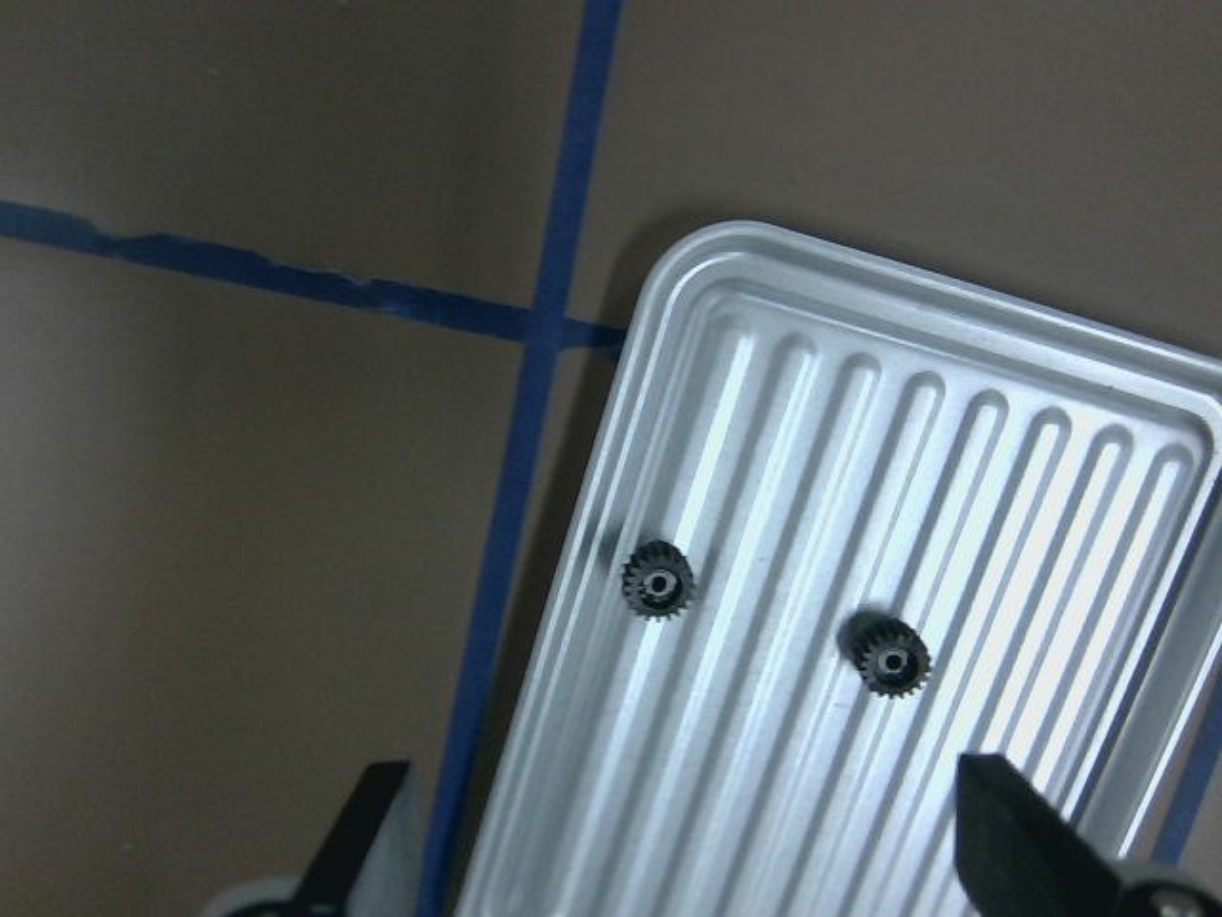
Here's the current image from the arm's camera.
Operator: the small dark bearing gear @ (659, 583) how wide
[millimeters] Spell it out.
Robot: Twenty-one millimetres
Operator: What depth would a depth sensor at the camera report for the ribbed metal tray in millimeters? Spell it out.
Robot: Two hundred sixty-five millimetres
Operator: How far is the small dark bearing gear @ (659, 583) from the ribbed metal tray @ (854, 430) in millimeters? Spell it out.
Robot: Seventy-four millimetres
